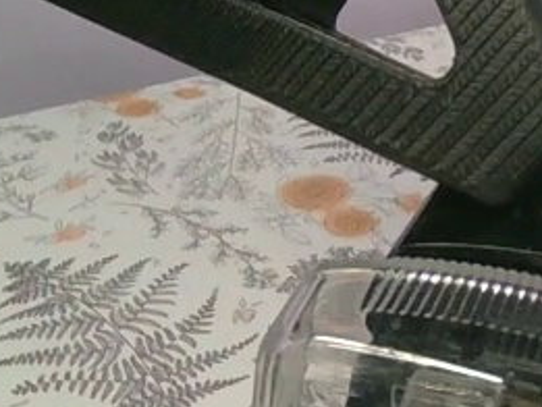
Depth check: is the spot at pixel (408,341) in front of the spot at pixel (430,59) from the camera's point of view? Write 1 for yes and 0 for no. 1
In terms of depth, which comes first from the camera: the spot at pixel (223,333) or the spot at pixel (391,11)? The spot at pixel (223,333) sits closer.
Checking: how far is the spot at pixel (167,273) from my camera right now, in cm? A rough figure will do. About 46 centimeters.
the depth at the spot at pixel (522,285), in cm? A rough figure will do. The spot at pixel (522,285) sits about 8 centimeters away.
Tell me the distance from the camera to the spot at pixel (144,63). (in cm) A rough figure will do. Roughly 72 centimeters from the viewpoint.
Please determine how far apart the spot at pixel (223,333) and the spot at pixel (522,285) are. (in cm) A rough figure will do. Straight line: 34 centimeters.
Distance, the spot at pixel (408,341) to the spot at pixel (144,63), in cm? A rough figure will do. Best guess: 66 centimeters.
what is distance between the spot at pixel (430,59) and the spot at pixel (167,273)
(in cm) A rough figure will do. It comes to 32 centimeters.
